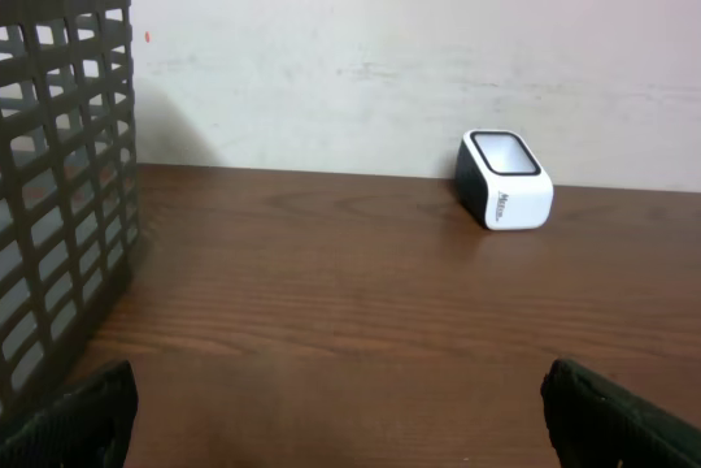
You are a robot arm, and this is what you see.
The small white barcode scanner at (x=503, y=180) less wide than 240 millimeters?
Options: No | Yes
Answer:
Yes
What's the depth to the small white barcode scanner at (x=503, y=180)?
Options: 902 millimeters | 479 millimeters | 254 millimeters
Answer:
479 millimeters
